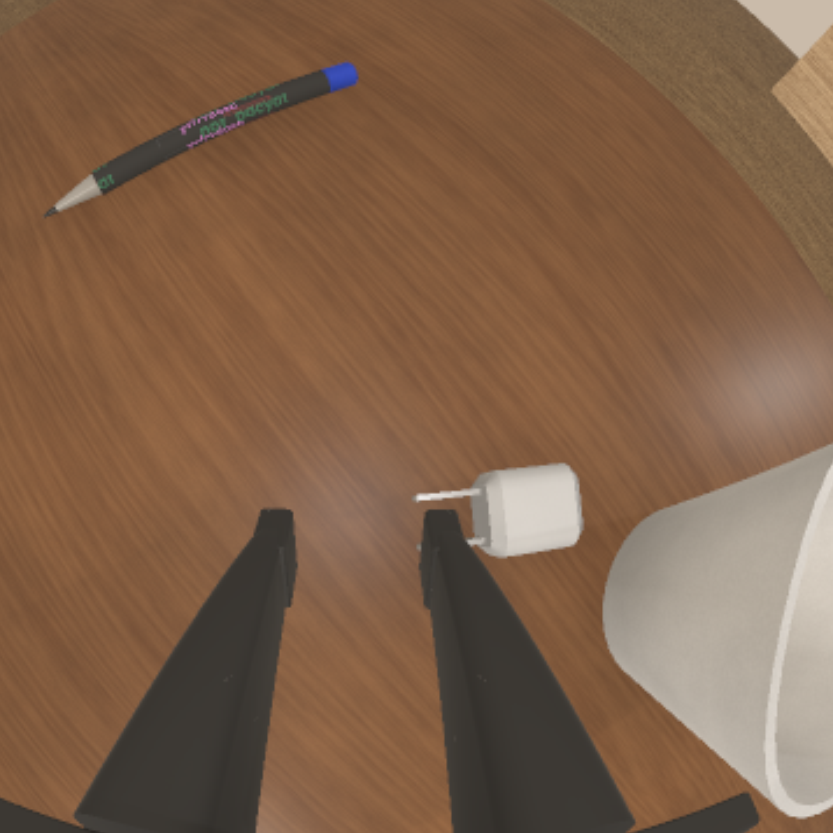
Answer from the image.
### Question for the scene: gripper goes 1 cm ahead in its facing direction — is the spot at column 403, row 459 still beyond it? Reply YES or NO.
YES.

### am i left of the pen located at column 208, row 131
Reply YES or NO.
NO.

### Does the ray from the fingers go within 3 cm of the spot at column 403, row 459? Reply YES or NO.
YES.

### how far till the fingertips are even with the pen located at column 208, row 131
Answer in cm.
Estimated 8.1 cm.

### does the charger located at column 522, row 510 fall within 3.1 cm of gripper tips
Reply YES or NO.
NO.

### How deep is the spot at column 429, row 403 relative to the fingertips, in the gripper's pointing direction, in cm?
3.5 cm along the approach axis.

